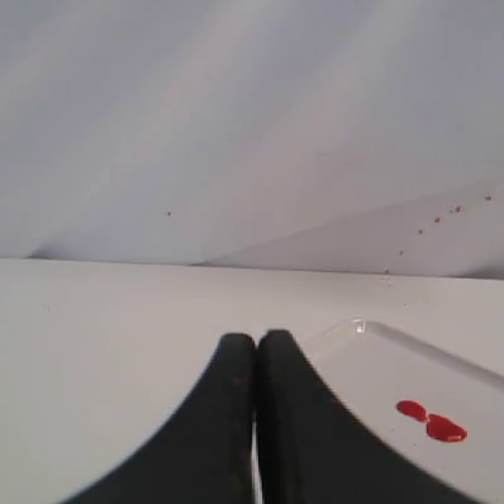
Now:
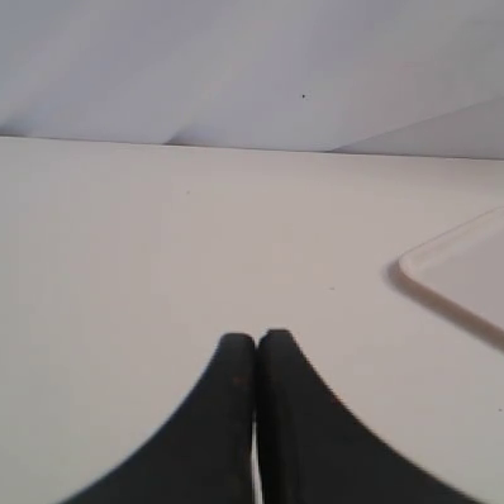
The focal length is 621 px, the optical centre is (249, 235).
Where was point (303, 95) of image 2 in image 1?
[169, 212]
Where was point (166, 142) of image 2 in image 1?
[29, 256]
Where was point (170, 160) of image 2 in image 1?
[32, 274]
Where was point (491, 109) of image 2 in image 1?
[340, 228]
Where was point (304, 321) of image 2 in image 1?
hidden
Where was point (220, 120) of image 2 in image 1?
[87, 235]
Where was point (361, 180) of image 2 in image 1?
[225, 293]
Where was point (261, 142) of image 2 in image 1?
[128, 256]
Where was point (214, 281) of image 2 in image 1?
[71, 404]
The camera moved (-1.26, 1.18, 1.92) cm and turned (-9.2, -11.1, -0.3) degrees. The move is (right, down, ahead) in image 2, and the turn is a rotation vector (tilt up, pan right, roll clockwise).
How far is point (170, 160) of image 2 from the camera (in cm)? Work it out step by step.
Match in image 1: (32, 274)
Lens distortion: small
Corrected for the turn = (32, 274) rotated by (9.2, 11.1, 0.3) degrees = (160, 173)
Disparity in y = 173 - 160 = 13 px
Pixels from centre = 173 - 235 = -62 px
Depth = (focal length × move down - pixels from centre × move ahead) / disparity = (621 × 1.18 - (-62) × 1.92) / 13 = (732.78 - (-119.04)) / 13 = 851.82 / 13 = 65.5 cm
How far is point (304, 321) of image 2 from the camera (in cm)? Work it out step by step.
Match in image 1: hidden, so can't triangulate
Depth ≈ 43.5 cm
